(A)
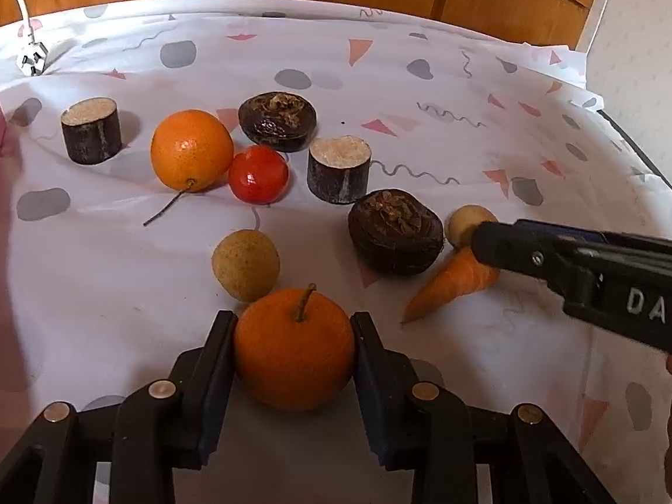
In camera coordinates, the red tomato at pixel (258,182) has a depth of 17cm.
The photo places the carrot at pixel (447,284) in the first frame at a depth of 14cm.
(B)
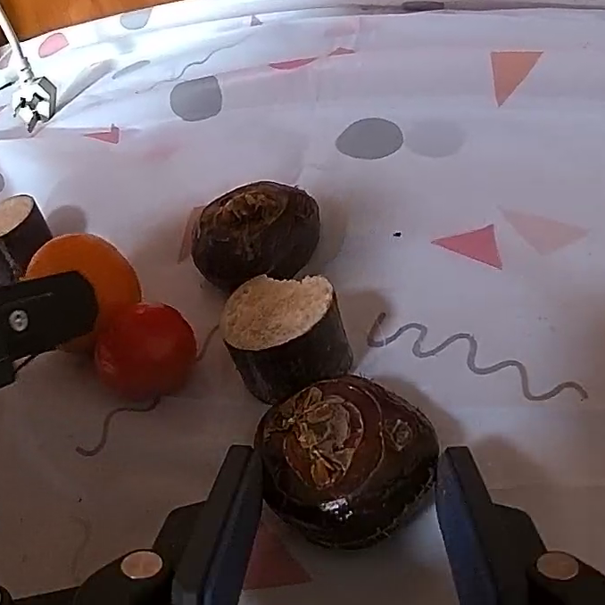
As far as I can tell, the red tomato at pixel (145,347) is 15cm from the camera.
